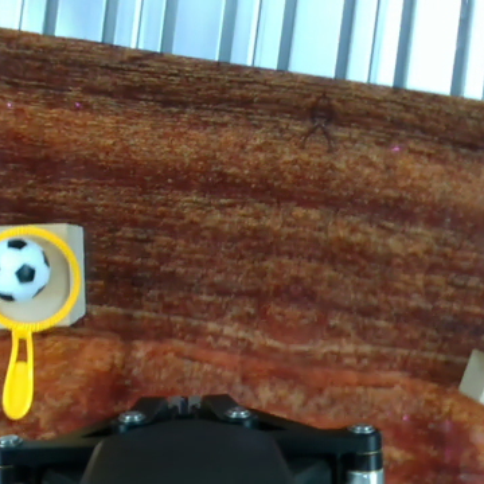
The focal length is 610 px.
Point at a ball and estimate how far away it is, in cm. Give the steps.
Pixel: (15, 269)
Edges: (15, 238), (15, 301)
Span in pixels = 301 - 238 = 63 px
Real span ≈ 3.3 cm
Distance from the camera = focal length * real span / span in pixels = 610 * 3.3 / 63 = 32.0 cm
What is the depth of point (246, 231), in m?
0.411
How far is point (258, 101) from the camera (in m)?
0.410
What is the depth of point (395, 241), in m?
0.413
